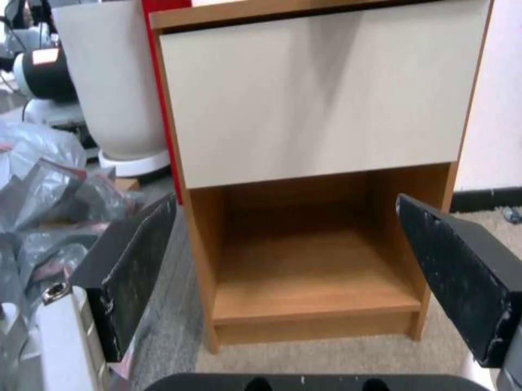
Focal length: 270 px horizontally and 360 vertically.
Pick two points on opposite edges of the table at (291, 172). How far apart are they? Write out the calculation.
Physical size ≈ 37.9 cm
Opposite edges: (178, 179), (458, 163)
Size in the image = √((458 − 178)² + (179 − 163)²) = 280 px
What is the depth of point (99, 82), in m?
0.871
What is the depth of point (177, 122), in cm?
32.3
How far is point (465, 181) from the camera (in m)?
0.736
